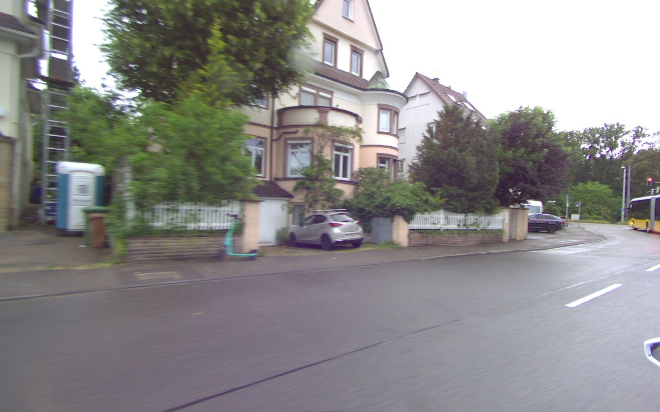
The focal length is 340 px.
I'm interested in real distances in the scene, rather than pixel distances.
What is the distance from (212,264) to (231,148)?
3064 mm

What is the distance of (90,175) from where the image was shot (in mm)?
11012

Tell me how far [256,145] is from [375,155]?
312 inches

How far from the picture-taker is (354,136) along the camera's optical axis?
732 inches

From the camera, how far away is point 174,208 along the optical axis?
8.63 metres

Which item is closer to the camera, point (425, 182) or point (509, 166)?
point (425, 182)

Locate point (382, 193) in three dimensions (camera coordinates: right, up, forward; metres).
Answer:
(2.10, 0.61, 14.24)

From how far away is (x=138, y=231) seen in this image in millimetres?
8006

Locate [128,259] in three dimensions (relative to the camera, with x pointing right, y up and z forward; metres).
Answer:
(-4.76, -1.14, 7.88)

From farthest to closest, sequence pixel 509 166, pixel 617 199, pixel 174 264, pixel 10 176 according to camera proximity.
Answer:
1. pixel 617 199
2. pixel 509 166
3. pixel 10 176
4. pixel 174 264

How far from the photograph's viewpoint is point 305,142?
17.2 metres

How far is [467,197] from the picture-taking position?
15.9m

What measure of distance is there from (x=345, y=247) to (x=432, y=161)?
251 inches

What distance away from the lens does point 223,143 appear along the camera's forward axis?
28.5 ft

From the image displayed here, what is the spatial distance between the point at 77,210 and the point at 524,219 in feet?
70.2

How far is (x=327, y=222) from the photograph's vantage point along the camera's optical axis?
1313 cm

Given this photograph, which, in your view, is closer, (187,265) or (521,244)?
(187,265)

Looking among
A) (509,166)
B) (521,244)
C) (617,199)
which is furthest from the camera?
(617,199)

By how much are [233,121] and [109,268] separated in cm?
421

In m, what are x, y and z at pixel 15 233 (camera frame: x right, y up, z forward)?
(-9.45, -0.72, 10.09)

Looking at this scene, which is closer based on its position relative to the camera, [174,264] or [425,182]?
[174,264]

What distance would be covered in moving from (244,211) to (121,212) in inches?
118

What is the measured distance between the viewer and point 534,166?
18081 millimetres
